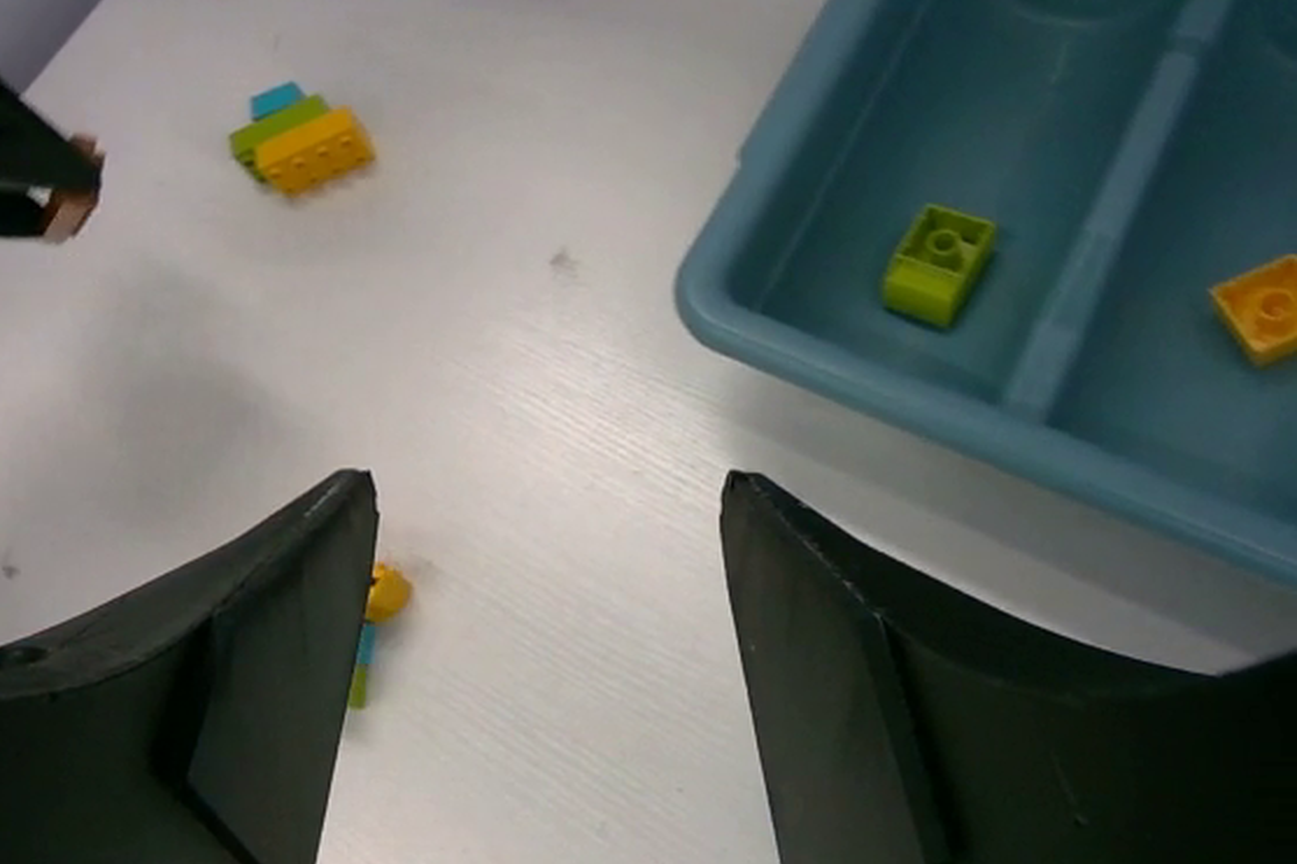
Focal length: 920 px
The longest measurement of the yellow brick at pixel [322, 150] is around 6.7 centimeters.
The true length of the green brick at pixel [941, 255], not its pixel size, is 5.3 centimeters.
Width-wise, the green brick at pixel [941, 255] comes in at 3.6 centimeters.
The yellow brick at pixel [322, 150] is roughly 3.4 centimeters across.
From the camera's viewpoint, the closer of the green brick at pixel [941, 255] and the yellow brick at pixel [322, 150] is the green brick.
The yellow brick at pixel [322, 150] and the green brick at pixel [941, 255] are 34.7 centimeters apart.
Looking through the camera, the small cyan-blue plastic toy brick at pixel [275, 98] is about 56.6 centimeters away.
